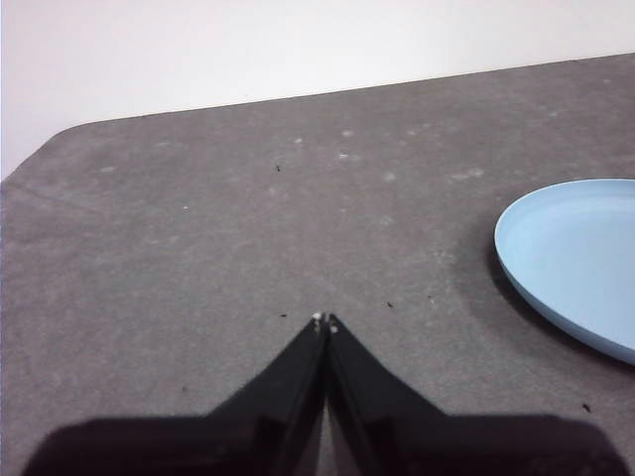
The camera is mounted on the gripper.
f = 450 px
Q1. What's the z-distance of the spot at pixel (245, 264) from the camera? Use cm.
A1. 36 centimeters.

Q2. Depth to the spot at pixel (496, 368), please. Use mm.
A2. 255 millimeters.

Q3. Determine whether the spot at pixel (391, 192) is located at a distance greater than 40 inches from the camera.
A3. No.

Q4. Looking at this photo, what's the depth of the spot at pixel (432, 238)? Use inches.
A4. 15 inches.

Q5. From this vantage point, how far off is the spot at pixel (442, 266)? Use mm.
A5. 338 millimeters.

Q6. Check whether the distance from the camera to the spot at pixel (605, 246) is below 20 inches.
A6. Yes.

